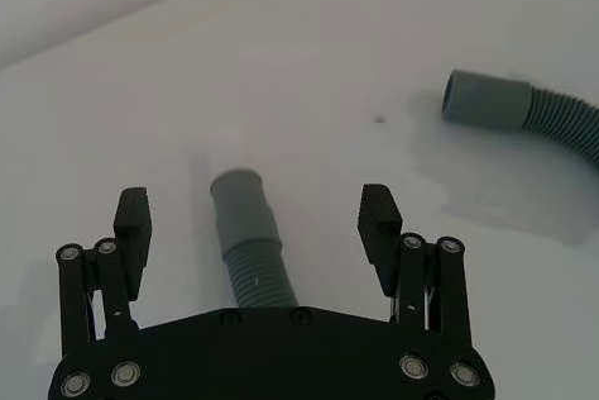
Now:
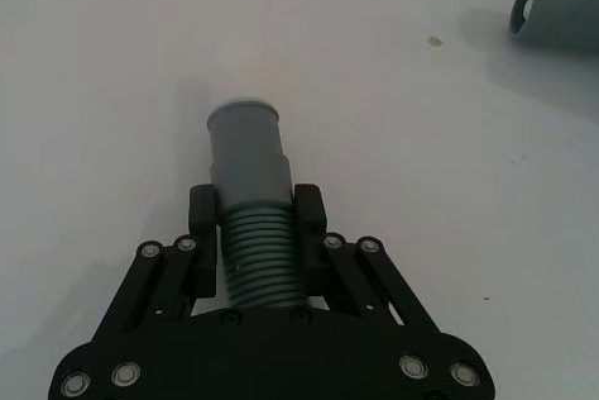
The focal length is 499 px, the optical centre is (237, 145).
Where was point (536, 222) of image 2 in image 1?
hidden
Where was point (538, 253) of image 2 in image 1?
hidden
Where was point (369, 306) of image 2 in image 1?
on the gripper
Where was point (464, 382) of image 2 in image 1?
on the gripper
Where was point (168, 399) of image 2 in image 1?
on the gripper
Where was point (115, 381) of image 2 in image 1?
on the gripper
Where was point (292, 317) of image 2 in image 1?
on the gripper
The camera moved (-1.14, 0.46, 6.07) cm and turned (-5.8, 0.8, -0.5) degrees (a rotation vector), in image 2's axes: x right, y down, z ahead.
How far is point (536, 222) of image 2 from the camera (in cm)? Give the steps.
Match in image 1: hidden, so can't triangulate
Depth by eye ≈ 18.0 cm
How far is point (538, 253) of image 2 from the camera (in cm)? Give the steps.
Match in image 1: hidden, so can't triangulate
Depth by eye ≈ 17.3 cm
